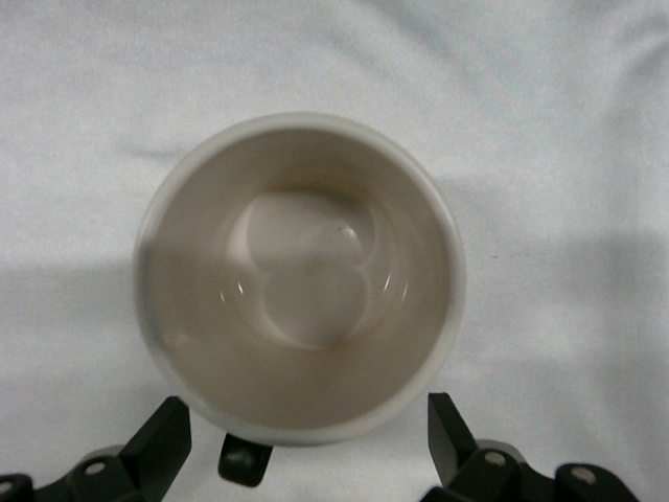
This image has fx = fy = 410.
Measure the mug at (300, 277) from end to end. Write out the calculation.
Physical span ≈ 13.8 cm
Edge pixels: (300, 113), (300, 445)
Span in the image = 445 − 113 = 332 px
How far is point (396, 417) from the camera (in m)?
0.195
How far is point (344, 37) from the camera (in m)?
0.194
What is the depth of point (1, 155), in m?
0.195
